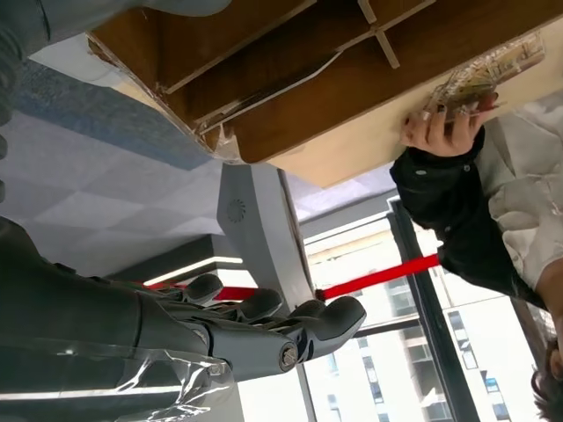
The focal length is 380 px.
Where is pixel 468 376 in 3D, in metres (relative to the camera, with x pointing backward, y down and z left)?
(-3.141, 1.357, -1.525)

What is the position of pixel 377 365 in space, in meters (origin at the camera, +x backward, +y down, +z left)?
(-3.476, 1.409, -0.875)

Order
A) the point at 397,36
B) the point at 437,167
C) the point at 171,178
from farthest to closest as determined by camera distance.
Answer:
1. the point at 171,178
2. the point at 437,167
3. the point at 397,36

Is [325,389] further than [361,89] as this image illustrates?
Yes

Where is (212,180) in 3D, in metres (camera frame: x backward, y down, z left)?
(-2.352, -0.190, 0.433)

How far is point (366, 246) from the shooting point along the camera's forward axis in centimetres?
382.1

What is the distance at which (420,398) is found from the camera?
10.695 ft

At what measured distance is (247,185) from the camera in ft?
4.629

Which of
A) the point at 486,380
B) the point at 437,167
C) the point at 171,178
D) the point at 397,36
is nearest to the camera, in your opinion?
the point at 397,36

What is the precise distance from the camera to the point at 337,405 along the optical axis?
3552mm

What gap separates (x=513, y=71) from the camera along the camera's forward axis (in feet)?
1.531

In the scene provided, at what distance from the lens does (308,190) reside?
300.9cm

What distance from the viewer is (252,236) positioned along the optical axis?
136.6 cm

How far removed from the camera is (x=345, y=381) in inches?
140.84

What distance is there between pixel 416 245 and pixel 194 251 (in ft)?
6.698

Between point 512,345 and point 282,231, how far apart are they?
8.503 ft

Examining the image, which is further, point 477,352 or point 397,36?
point 477,352

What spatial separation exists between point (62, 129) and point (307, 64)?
5.487ft

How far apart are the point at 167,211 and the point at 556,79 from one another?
8.006 ft

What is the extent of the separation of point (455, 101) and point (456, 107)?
0.014m

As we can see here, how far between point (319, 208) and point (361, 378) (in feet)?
5.312

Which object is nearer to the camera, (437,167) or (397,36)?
(397,36)

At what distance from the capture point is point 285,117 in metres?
0.213
